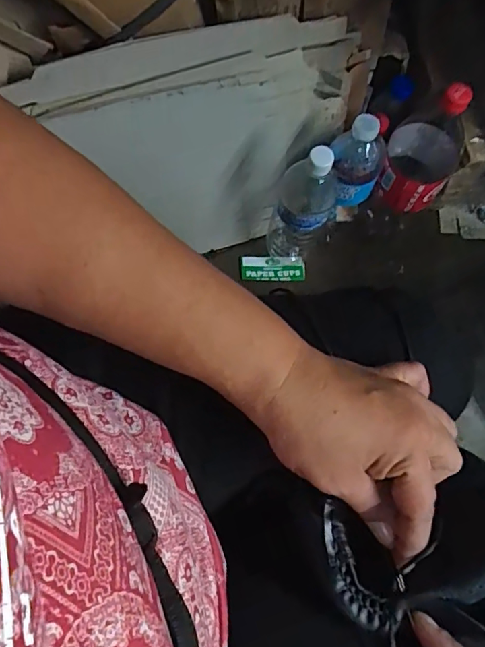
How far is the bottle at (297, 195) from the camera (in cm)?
73.5
